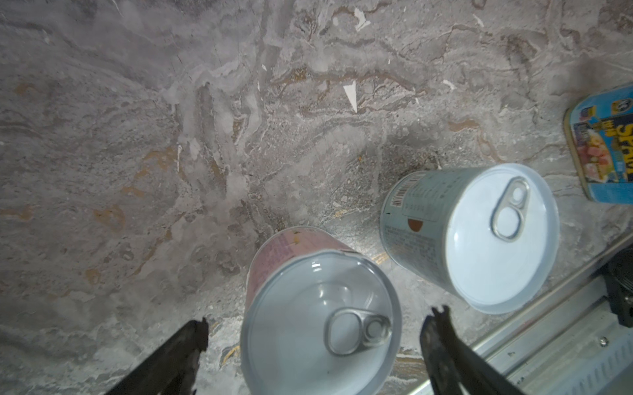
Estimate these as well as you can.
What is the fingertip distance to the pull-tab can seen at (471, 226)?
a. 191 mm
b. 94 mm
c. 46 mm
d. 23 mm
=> b.
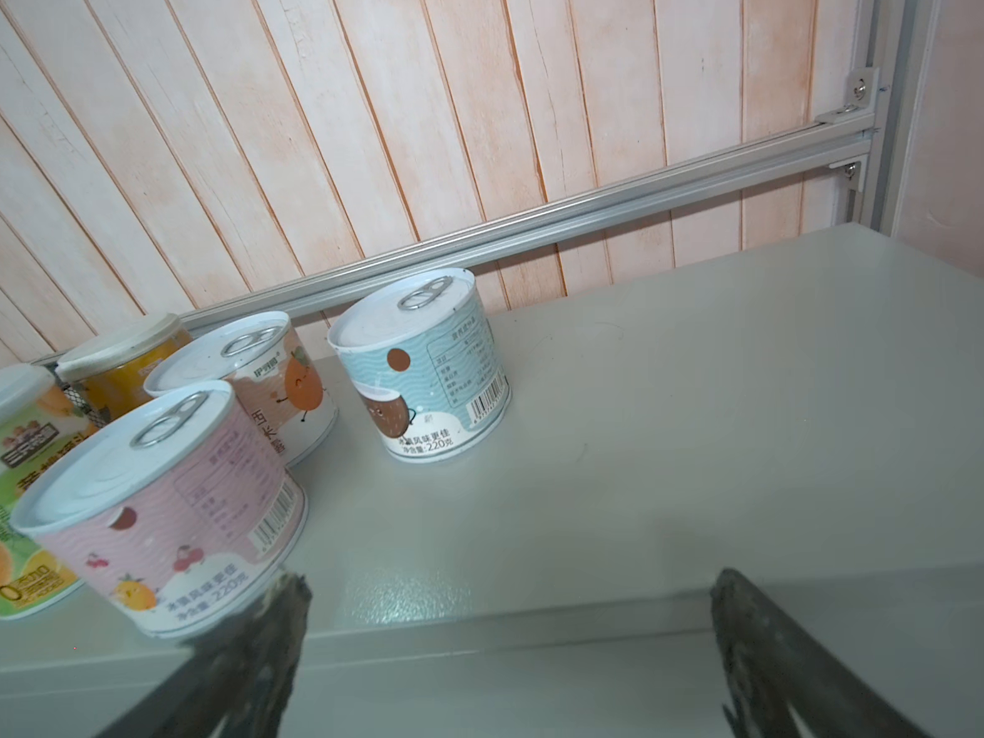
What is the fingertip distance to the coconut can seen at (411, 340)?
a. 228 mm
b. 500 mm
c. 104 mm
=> c.
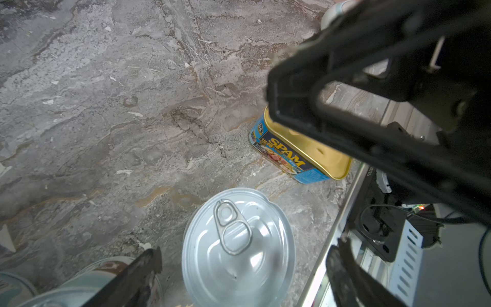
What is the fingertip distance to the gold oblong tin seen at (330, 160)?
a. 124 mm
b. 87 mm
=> a.
